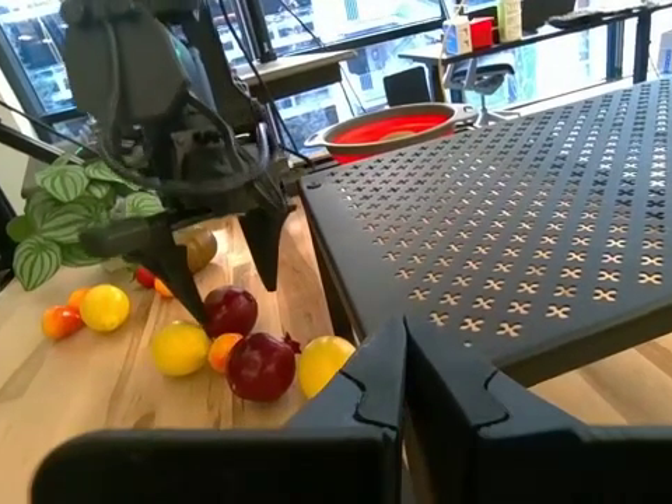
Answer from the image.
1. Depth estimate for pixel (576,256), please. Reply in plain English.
Relative to the camera, pixel (576,256) sits at a depth of 156 millimeters.
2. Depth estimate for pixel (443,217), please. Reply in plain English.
Relative to the camera, pixel (443,217) sits at a depth of 207 millimeters.
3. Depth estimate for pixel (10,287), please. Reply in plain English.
Relative to the camera, pixel (10,287) sits at a depth of 673 millimeters.
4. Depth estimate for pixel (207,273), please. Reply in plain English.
Relative to the camera, pixel (207,273) sits at a depth of 556 millimeters.
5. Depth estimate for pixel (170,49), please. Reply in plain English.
Relative to the camera, pixel (170,49) sits at a depth of 270 millimeters.
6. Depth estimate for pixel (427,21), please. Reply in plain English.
Relative to the camera, pixel (427,21) sits at a depth of 3386 millimeters.
